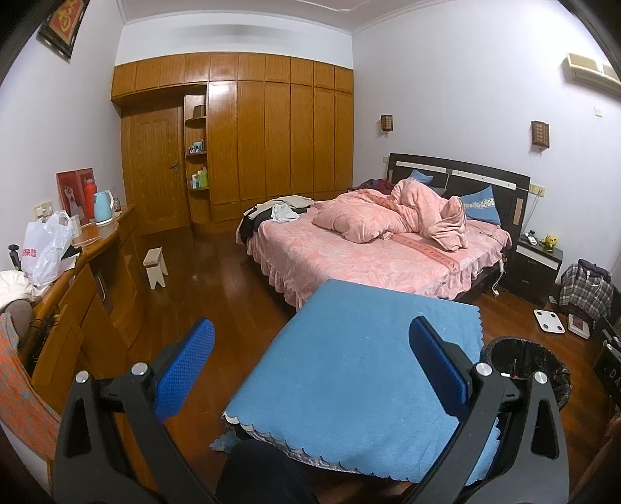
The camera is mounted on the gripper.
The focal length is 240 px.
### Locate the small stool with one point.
(155, 267)

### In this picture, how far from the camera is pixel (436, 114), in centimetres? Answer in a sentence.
In camera coordinates, pixel (436, 114) has a depth of 227 cm.

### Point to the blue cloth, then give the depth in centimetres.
(349, 368), 53 cm

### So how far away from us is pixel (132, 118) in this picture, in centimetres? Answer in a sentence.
The range from the camera to pixel (132, 118) is 235 cm.

